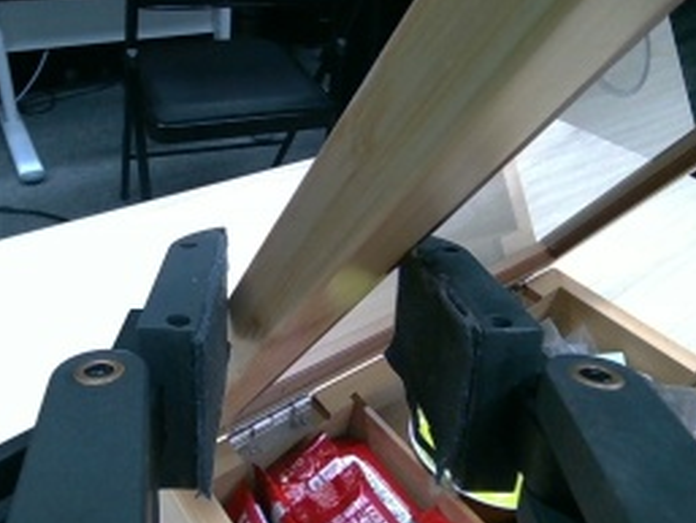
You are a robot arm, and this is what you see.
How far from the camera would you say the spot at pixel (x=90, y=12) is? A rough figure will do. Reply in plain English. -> I'd estimate 180 cm.
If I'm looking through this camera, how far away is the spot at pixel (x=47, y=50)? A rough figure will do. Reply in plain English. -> That's 189 cm.
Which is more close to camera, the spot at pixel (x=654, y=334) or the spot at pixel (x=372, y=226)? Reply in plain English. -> The spot at pixel (x=372, y=226), by the look of it.
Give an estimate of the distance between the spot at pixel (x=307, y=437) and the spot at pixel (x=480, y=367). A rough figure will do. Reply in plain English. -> About 15 cm apart.
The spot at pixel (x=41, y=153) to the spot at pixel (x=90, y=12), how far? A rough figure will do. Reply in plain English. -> About 49 cm, straight-line.
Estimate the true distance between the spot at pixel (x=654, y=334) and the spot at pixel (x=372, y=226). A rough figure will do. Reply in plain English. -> That's roughly 26 cm.
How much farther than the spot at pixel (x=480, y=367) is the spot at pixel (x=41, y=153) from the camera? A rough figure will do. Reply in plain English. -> Around 165 cm, I think.
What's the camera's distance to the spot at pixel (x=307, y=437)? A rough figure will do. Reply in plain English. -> The camera is 22 cm from the spot at pixel (x=307, y=437).
